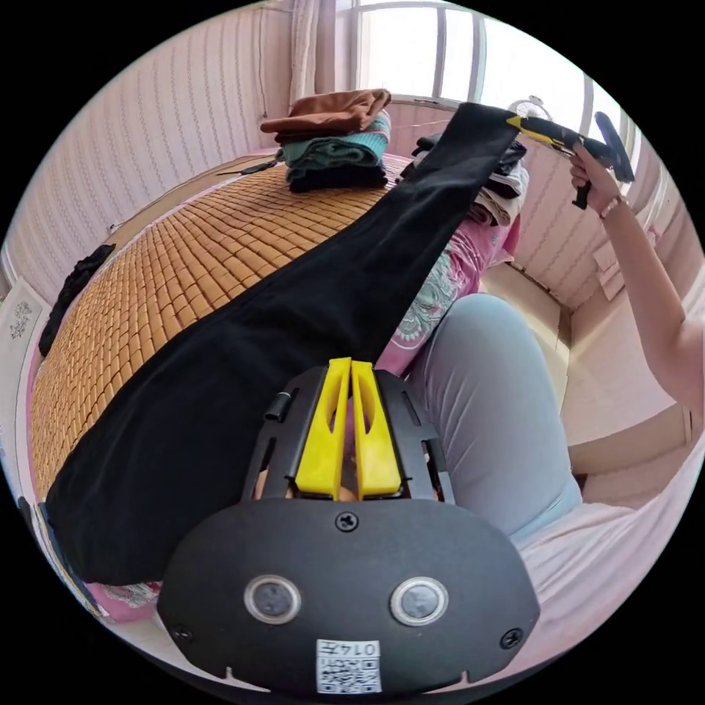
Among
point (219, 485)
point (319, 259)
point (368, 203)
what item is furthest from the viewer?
point (368, 203)

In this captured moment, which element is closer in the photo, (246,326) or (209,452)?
(209,452)

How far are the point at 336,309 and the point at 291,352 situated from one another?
0.073m

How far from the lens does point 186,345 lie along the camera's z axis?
8.29 inches

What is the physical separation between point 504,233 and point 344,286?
2.389ft

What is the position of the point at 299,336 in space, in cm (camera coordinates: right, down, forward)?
(-6.4, -2.6, 22.6)

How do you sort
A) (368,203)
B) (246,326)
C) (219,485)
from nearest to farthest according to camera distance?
(219,485)
(246,326)
(368,203)

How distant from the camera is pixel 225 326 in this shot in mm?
227

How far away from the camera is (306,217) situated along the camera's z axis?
400mm

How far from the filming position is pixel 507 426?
0.226 metres

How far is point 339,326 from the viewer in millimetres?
228

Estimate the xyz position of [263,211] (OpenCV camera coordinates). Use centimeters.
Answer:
(-25.5, -40.7, 44.5)

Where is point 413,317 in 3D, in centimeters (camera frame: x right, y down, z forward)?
(8.5, -6.2, 29.4)

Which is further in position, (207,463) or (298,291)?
(298,291)

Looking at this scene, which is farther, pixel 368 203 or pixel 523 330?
pixel 368 203

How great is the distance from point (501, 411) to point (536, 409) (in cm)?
5.3

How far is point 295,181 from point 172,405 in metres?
0.684

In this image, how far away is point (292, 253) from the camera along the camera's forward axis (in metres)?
0.323

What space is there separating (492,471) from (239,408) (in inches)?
13.03

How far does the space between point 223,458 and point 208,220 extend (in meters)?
0.699

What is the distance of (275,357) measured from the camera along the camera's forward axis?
0.701 feet

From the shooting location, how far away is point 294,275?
0.877ft

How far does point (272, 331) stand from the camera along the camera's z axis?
0.746 feet
